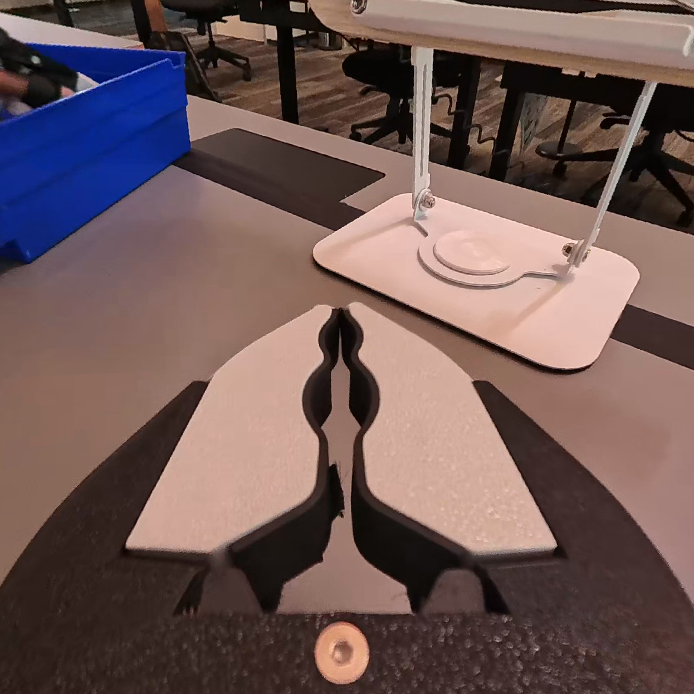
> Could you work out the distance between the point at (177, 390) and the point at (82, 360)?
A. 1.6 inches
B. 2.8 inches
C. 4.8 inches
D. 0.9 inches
B
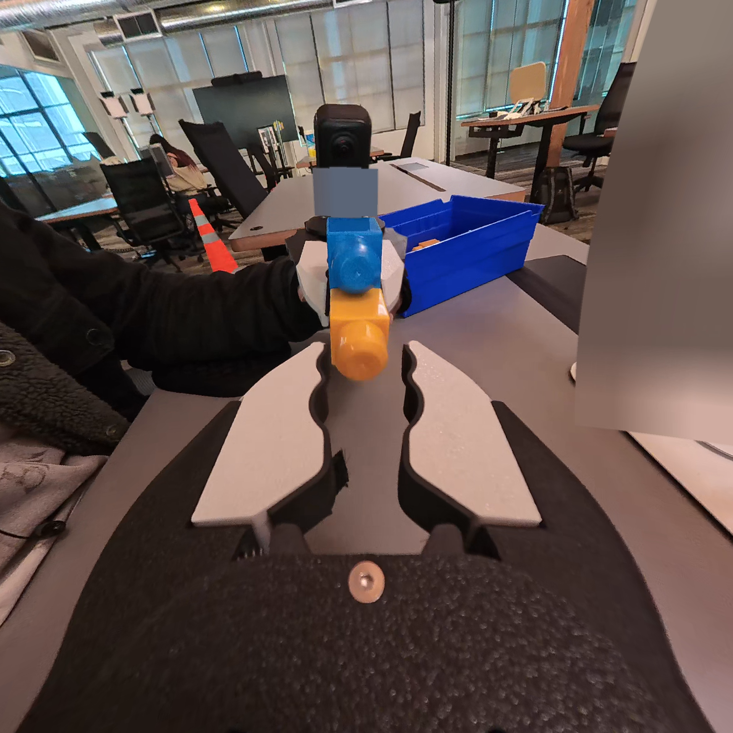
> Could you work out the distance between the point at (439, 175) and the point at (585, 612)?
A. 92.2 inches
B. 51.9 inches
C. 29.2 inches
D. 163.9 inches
B
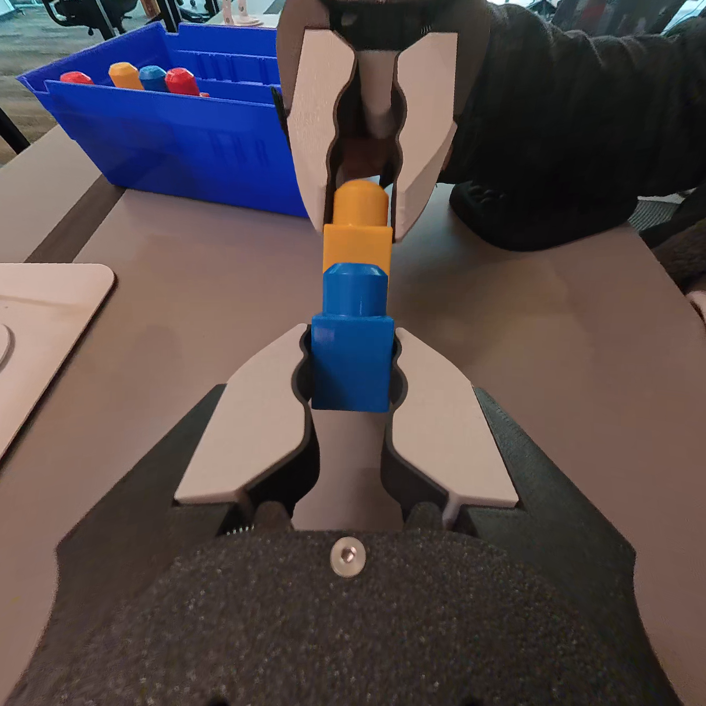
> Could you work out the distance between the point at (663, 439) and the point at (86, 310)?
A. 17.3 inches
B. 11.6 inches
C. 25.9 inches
A
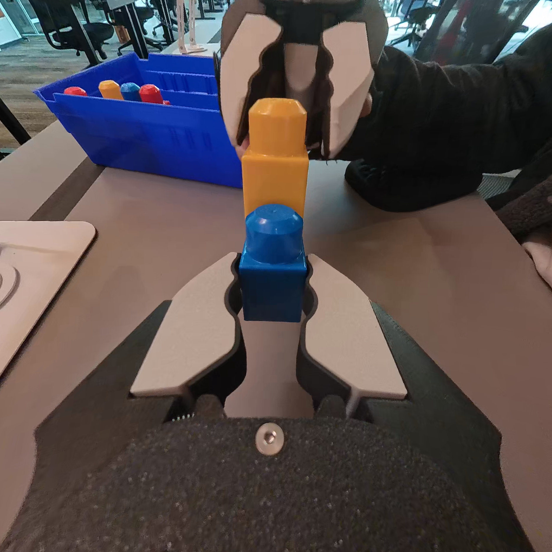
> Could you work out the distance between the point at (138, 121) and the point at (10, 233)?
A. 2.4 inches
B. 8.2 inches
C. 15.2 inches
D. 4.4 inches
B
